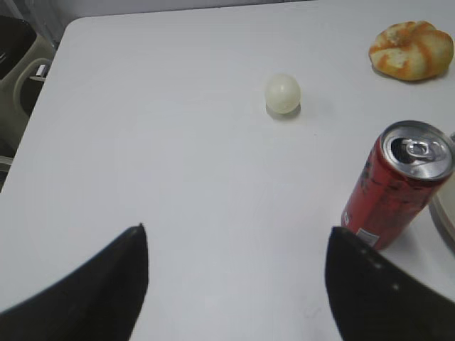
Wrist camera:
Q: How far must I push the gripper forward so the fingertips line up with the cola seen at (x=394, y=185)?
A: 13.9 cm
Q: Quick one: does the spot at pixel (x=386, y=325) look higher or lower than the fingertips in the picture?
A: lower
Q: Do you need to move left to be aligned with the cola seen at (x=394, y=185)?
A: no
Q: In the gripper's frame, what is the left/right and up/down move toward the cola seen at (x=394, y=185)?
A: right by 12.0 cm and down by 3.7 cm
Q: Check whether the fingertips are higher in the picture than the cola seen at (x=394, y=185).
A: no
